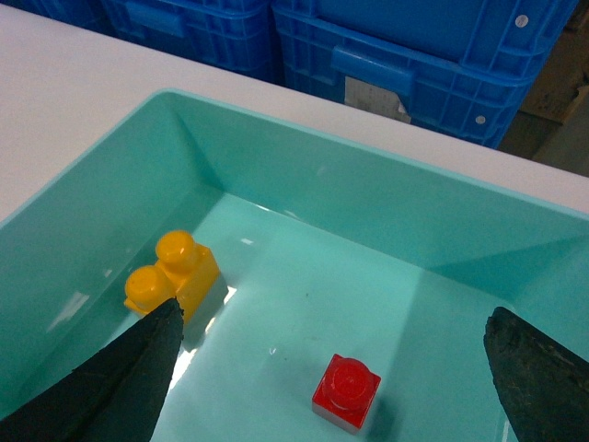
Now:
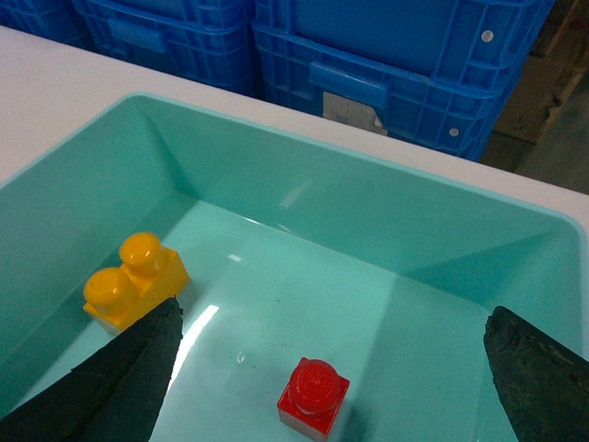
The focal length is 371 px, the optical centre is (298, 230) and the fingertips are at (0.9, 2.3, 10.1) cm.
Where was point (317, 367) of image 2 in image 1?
[351, 366]
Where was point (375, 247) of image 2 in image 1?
[402, 243]
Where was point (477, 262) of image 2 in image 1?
[506, 261]
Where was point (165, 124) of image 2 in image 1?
[192, 119]
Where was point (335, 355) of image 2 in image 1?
[363, 349]
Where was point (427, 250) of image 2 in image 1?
[455, 247]
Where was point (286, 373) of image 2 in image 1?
[316, 366]
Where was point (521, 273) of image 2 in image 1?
[551, 275]
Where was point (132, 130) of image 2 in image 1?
[161, 125]
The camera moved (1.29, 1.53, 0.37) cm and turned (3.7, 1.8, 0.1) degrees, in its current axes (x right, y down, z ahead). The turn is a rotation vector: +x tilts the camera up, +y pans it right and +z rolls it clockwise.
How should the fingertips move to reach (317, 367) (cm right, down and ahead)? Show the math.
Match in image 1: (351, 366)
Lens distortion: small
Without the rotation = (351, 366) rotated by (-3.7, -1.8, -0.1) degrees = (341, 393)
Shift in y = 393 − 367 = 26 px
Pixels from centre = 393 − 230 = 163 px
Depth = (focal length × move down − pixels from centre × move ahead) ÷ shift = (371 × 1.53 − 163 × 0.37) ÷ 26 = (567.63 − 60.31) ÷ 26 = 507.32 ÷ 26 = 19.5 cm
Right of the camera = (x − centre x) × depth ÷ focal length = (317 − 298) × 19.5 ÷ 371 = 1.0 cm
Down from the camera = (y − centre y) × depth ÷ focal length = (367 − 230) × 19.5 ÷ 371 = 7.2 cm
Offset = (right, down, depth) − fingertips = (1.0, 7.2, 19.5) − (0.9, 2.3, 10.1) = (0.1, 4.9, 9.4) cm
Between the fingers? no
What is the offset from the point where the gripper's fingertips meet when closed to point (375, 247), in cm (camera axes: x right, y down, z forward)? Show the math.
Match in image 1: (402, 243)
Lens distortion: small
Without the rotation = (402, 243) rotated by (-3.7, -1.8, -0.1) degrees = (390, 267)
Shift in y = 267 − 247 = 20 px
Pixels from centre = 267 − 230 = 37 px
Depth = (focal length × move down − pixels from centre × move ahead) ÷ shift = (371 × 1.53 − 37 × 0.37) ÷ 20 = (567.63 − 13.69) ÷ 20 = 553.94 ÷ 20 = 27.7 cm
Right of the camera = (x − centre x) × depth ÷ focal length = (375 − 298) × 27.7 ÷ 371 = 5.7 cm
Down from the camera = (y − centre y) × depth ÷ focal length = (247 − 230) × 27.7 ÷ 371 = 1.3 cm
Offset = (right, down, depth) − fingertips = (5.7, 1.3, 27.7) − (0.9, 2.3, 10.1) = (4.8, -1.0, 17.6) cm
Between the fingers? no
